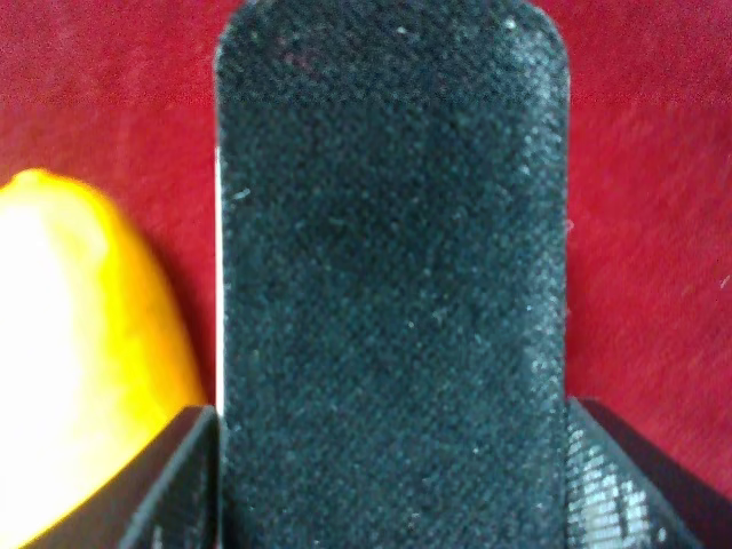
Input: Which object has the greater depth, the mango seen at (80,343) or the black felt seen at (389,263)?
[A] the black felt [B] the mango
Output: [B] the mango
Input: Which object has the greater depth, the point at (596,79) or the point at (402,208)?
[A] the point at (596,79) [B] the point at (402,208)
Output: [A] the point at (596,79)
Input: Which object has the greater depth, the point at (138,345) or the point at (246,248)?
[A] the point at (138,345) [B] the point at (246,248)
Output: [A] the point at (138,345)
